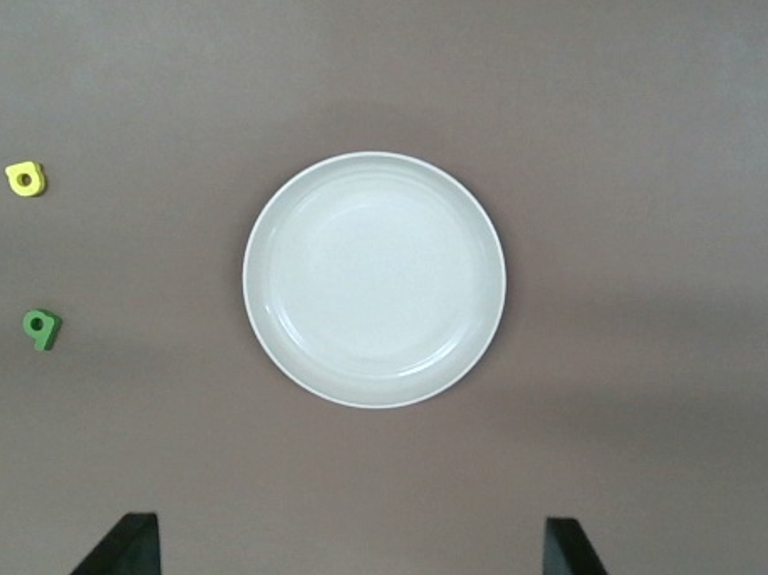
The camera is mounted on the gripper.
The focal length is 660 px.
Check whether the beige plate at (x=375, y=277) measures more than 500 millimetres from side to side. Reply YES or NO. NO
